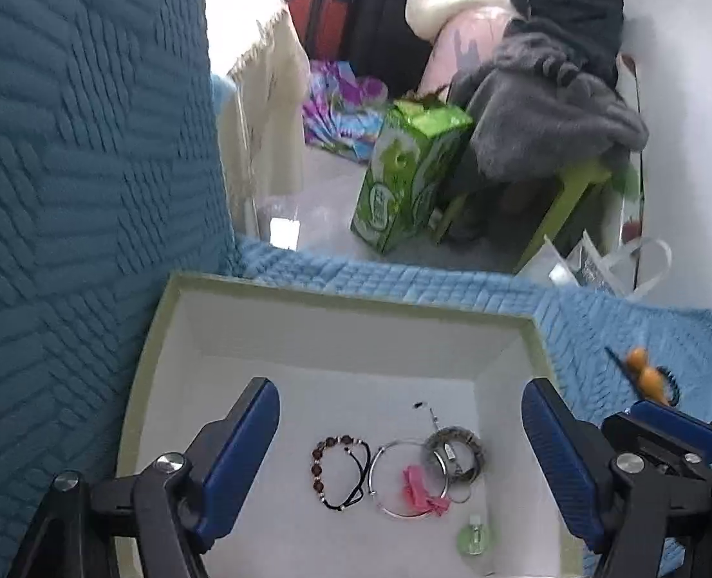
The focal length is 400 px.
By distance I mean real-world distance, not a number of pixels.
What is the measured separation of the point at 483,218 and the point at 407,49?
0.73 meters

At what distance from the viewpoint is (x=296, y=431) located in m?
0.29

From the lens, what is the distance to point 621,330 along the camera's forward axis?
413mm

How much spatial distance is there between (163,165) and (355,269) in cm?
22.9

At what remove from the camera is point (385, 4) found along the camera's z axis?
3.694ft

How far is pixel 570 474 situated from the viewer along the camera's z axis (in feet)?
0.23

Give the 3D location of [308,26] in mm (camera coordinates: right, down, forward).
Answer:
(-211, -1012, 1291)

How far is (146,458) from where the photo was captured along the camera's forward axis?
187mm

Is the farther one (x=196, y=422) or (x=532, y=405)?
(x=196, y=422)

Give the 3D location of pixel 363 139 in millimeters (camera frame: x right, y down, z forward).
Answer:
(17, -467, 1185)

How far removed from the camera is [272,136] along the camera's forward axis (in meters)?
0.73

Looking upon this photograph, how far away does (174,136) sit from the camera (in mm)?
217

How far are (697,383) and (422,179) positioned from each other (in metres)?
0.67

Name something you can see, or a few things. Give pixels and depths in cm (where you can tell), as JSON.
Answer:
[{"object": "bead bracelet", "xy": [340, 470]}, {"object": "open box", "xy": [337, 335], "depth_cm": 27.7}, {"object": "small green disc", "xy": [475, 537], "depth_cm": 25.3}, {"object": "thin silver bangle", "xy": [408, 476]}]

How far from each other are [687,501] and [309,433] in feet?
0.89

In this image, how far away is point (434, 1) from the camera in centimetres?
90.4

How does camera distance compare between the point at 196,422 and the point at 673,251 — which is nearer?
the point at 196,422
